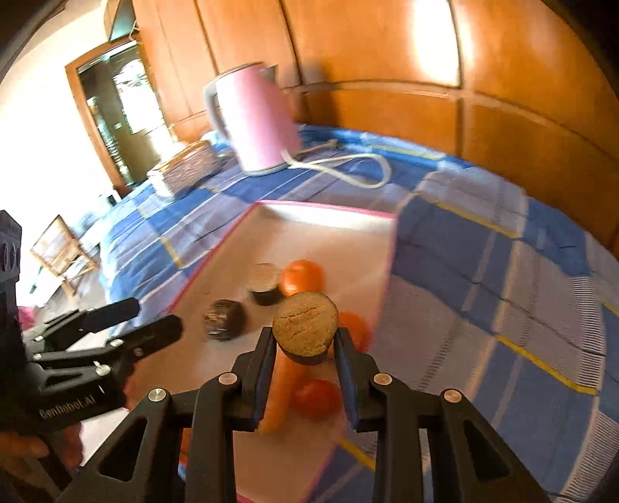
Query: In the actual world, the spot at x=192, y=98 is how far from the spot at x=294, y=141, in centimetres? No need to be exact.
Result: Approx. 79 cm
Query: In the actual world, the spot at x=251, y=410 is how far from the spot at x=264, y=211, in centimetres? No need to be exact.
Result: Approx. 29 cm
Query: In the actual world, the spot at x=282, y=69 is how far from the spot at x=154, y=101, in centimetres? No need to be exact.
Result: Approx. 356 cm
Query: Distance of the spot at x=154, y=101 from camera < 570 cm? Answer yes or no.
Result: Yes
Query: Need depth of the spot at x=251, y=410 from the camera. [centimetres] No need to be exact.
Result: Approx. 7 cm
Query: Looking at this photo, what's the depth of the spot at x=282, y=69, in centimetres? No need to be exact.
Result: Approx. 45 cm
